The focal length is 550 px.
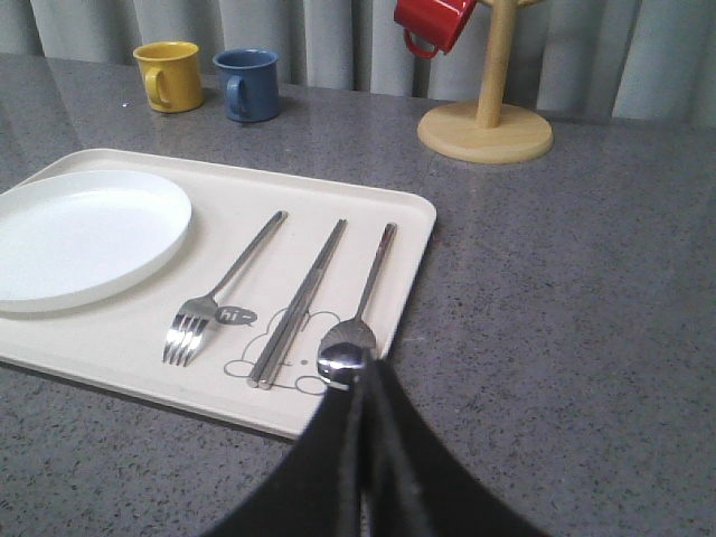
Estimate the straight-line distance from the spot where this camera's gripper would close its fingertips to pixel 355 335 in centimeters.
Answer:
22.9

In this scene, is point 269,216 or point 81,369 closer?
point 81,369

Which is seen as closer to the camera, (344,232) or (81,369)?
(81,369)

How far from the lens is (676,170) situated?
0.552 m

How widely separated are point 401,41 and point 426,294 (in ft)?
1.388

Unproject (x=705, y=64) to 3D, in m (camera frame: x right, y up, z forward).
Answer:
(0.394, 0.215, 0.623)

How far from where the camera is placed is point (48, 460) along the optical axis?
29.2 cm

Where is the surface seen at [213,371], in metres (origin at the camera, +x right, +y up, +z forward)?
(-0.087, -0.071, 0.339)

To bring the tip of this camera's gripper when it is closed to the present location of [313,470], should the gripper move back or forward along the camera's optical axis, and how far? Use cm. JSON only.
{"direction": "back", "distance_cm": 4.1}

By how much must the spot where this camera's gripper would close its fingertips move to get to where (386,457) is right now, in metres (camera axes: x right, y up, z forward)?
(0.002, 0.003, -0.037)

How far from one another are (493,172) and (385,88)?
0.823 ft

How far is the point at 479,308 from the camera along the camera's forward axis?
38.6 centimetres

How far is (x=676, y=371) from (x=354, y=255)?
23.0cm

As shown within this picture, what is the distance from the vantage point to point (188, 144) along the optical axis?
0.602 m

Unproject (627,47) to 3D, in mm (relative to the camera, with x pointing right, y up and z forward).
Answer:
(311, 237, 634)

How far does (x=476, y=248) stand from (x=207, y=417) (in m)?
0.244

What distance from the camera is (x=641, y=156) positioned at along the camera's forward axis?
1.903 ft

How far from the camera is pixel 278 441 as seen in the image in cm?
30.0

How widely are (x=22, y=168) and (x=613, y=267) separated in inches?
21.82

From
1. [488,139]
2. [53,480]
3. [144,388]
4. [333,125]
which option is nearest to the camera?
[53,480]

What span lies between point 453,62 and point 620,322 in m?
0.432

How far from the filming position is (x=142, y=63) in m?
0.635

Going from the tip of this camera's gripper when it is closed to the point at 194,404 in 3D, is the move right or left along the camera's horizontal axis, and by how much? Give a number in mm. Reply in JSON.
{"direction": "left", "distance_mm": 93}

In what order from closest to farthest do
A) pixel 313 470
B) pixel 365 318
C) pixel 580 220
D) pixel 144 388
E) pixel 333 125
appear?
pixel 313 470 → pixel 144 388 → pixel 365 318 → pixel 580 220 → pixel 333 125

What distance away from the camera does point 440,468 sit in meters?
0.075

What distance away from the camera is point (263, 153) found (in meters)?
0.585
